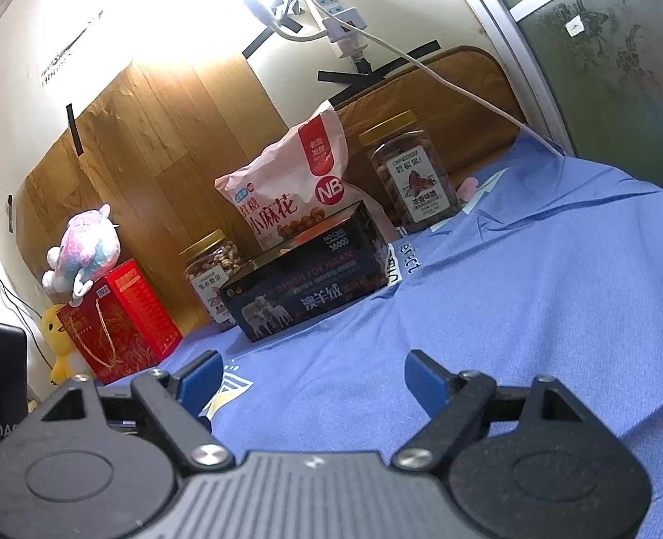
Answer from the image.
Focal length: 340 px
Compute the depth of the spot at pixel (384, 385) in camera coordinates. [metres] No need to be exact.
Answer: Maybe 0.22 m.
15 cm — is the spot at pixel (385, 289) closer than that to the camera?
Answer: nope
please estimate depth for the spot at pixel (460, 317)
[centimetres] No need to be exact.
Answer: Looks like 25 cm.
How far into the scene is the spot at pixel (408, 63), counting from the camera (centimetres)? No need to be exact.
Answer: It's 49 cm away.
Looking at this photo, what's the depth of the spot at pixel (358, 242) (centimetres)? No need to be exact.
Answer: I'd say 36 cm.
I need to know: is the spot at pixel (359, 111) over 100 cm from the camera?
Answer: nope
